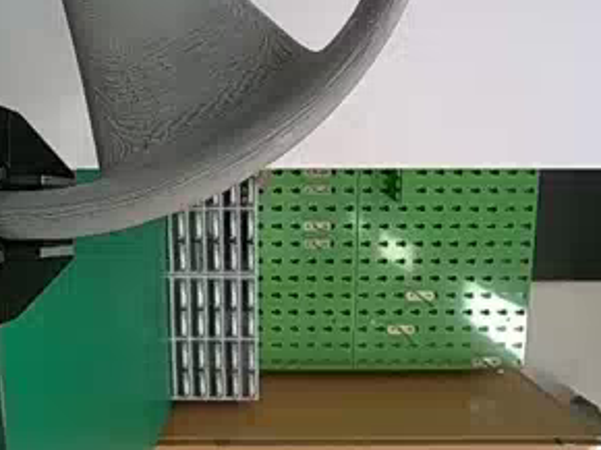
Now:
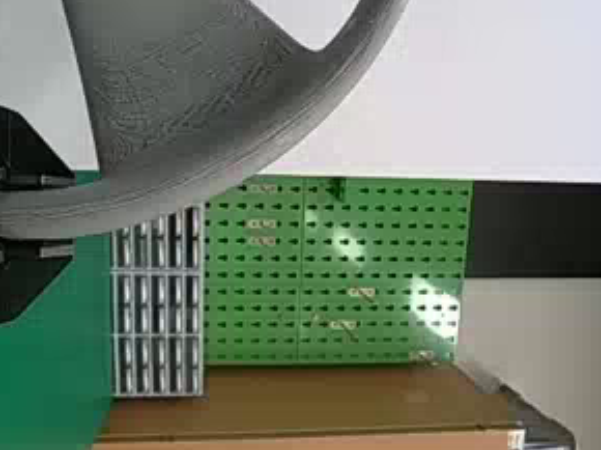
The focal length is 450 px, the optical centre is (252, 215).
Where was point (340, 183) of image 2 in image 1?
[396, 183]
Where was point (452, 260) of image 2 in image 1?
[518, 261]
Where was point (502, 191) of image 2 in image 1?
[571, 188]
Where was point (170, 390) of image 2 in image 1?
[227, 394]
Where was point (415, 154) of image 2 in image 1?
[502, 144]
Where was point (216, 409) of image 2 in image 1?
[272, 415]
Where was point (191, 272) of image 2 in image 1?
[246, 276]
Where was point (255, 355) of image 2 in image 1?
[311, 360]
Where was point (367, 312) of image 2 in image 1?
[426, 316]
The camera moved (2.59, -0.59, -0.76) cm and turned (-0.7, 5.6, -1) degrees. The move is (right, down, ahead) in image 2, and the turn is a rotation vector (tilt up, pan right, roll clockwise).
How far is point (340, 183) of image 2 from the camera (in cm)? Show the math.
Match in image 1: (396, 183)
Lens distortion: small
Without the rotation = (396, 183) rotated by (0.7, -5.6, 1) degrees = (350, 180)
Parallax in x = 350 - 340 = 10 px
Pixels from centre = 350 - 252 = 98 px
Depth = (focal length * move right - pixels from centre * move ahead) / parallax = (450 * 2.59 - 98 * (-0.76)) / 10 = (1165.5 - (-74.48)) / 10 = 1239.98 / 10 = 124.0 cm
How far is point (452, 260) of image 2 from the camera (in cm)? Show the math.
Match in image 1: (518, 261)
Lens distortion: small
Without the rotation = (518, 261) rotated by (0.7, -5.6, 1) degrees = (461, 257)
Parallax in x = 461 - 452 = 9 px, too small to triangulate
Depth: about 129.6 cm
